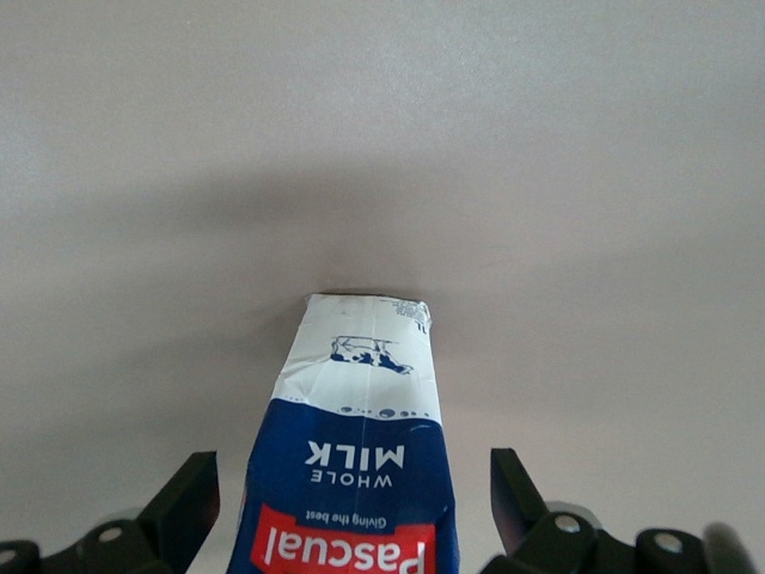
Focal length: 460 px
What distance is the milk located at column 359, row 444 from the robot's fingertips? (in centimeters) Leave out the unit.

1.1

